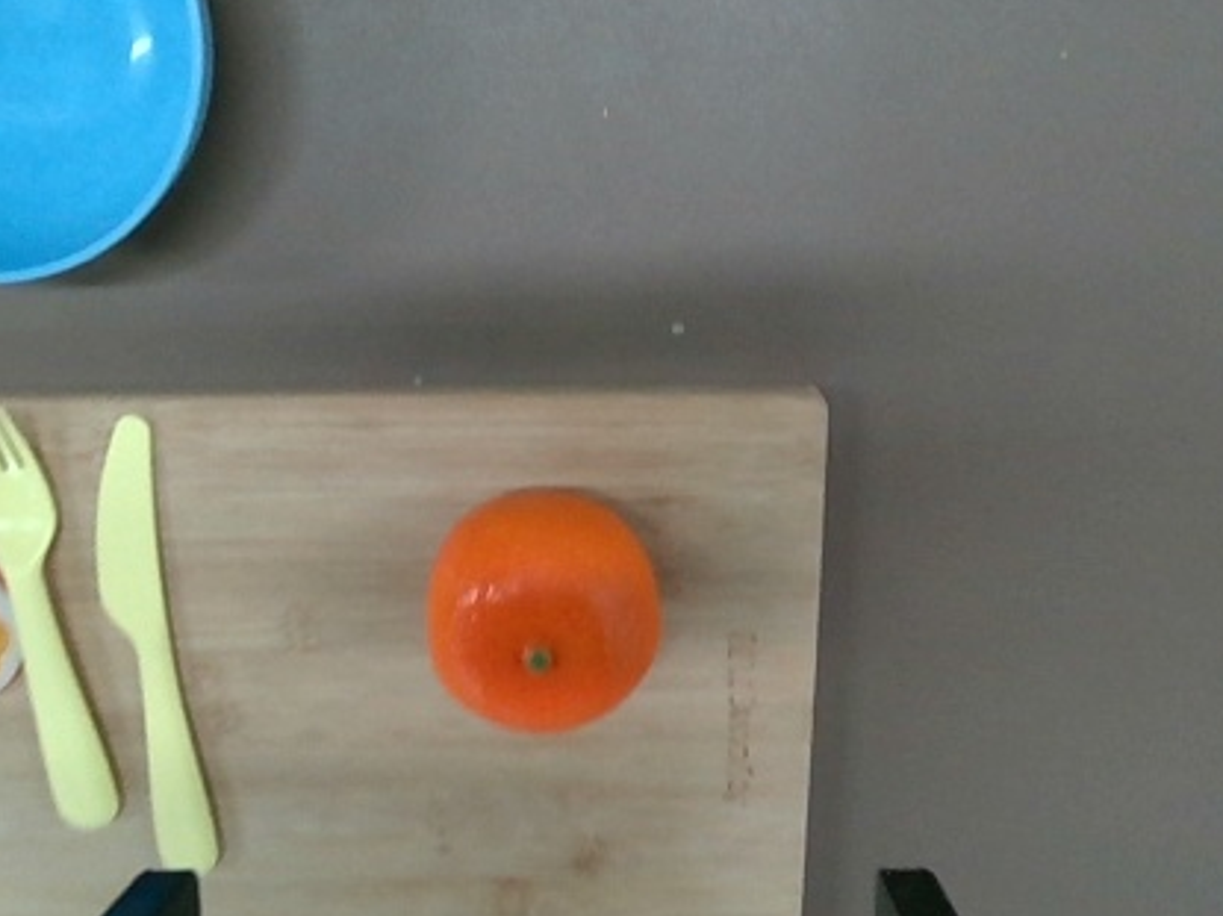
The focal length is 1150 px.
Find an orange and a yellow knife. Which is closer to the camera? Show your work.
Orange: pixel (540, 590), depth ≈ 33.7 cm
Yellow knife: pixel (128, 561), depth ≈ 38.6 cm
Comparison: 33.7 < 38.6
Closer: orange
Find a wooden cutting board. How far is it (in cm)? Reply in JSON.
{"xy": [416, 846], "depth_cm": 42.4}
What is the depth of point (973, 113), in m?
0.362
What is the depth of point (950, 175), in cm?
36.7
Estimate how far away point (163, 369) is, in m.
0.383
